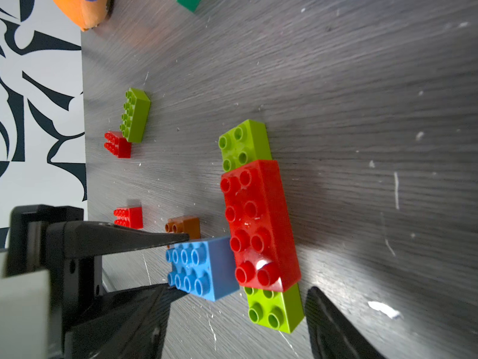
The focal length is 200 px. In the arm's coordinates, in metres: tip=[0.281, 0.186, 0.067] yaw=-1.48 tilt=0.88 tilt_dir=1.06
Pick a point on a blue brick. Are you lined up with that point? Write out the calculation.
Blue brick: pixel (202, 261)
Going straight down, the gripper lands at: (262, 284)
Gap right in the picture ≈ -0.040 m
Gap up in the picture ≈ 0.004 m
Picture right, in the arm's axes = (cos(yaw), sin(yaw)) = (cos(-1.48), sin(-1.48)) = (0.091, -0.996)
Picture up, in the arm's axes = (-sin(yaw), cos(yaw)) = (0.996, 0.091)
Move = gap right · picture right + gap up · picture up = -0.040 · (0.091, -0.996) + 0.004 · (0.996, 0.091) = (0.000, 0.040) m
New position = tip + move = (0.281, 0.186) + (0.000, 0.040) = (0.281, 0.226) m
Distance to move = √(0.000² + 0.040²) = 0.040 m
Lined up (within 0.02 m)? 0.040 ≥ 0.02, so no
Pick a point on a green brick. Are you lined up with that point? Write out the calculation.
Green brick: pixel (244, 144)
Going straight down, the gripper lands at: (262, 284)
Gap right in the picture ≈ -0.028 m
Gap up in the picture ≈ 0.073 m
Picture right, in the arm's axes = (cos(yaw), sin(yaw)) = (cos(-1.48), sin(-1.48)) = (0.091, -0.996)
Picture up, in the arm's axes = (-sin(yaw), cos(yaw)) = (0.996, 0.091)
Move = gap right · picture right + gap up · picture up = -0.028 · (0.091, -0.996) + 0.073 · (0.996, 0.091) = (0.070, 0.035) m
New position = tip + move = (0.281, 0.186) + (0.070, 0.035) = (0.351, 0.221) m
Distance to move = √(0.070² + 0.035²) = 0.078 m
Lined up (within 0.02 m)? 0.078 ≥ 0.02, so no
